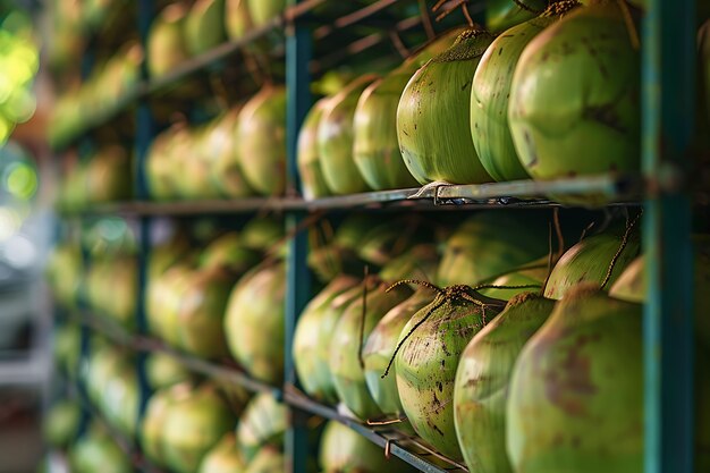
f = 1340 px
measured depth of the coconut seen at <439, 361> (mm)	1639
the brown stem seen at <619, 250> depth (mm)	1539
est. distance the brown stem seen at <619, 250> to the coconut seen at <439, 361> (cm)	26.2
